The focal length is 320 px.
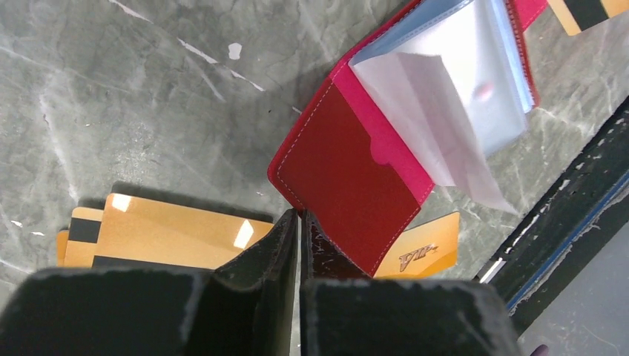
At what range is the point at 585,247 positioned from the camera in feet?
0.991

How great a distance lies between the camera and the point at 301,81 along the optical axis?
0.516 ft

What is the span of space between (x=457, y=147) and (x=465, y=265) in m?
0.148

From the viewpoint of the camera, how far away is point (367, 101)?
16.2cm

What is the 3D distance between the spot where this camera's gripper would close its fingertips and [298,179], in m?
0.018

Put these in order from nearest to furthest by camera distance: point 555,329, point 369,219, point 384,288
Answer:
point 384,288
point 369,219
point 555,329

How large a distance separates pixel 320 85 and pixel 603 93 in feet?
0.708

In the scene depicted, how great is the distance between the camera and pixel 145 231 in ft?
0.519

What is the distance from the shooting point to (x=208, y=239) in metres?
0.171

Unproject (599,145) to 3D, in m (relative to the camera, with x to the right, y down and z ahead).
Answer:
(0.226, -0.027, 0.250)

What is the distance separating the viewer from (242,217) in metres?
0.173

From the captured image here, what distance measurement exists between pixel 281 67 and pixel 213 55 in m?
0.031

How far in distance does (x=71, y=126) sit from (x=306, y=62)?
10.7 cm

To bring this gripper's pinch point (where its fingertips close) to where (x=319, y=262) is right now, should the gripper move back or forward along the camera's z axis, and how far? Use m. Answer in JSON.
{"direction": "back", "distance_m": 0.063}

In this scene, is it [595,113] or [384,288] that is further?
[595,113]

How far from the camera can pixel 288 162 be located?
0.148 m

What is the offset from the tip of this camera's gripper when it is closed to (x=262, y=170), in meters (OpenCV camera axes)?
(-0.021, -0.022, 0.022)

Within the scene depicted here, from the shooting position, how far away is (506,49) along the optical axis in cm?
14.9

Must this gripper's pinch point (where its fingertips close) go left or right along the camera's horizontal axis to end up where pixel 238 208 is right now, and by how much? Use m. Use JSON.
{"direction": "left", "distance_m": 0.035}

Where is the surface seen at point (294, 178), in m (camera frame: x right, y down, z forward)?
(-0.009, -0.001, 0.151)

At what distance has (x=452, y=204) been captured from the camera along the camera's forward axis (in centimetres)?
22.8

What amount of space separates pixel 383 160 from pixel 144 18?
0.419ft

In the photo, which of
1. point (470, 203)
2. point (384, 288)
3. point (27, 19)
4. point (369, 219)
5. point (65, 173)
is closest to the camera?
point (384, 288)

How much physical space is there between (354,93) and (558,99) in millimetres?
158

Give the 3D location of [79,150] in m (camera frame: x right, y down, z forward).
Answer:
(-0.103, -0.013, 0.140)

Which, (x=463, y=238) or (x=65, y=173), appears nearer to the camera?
(x=65, y=173)

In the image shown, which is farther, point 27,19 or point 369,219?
point 369,219
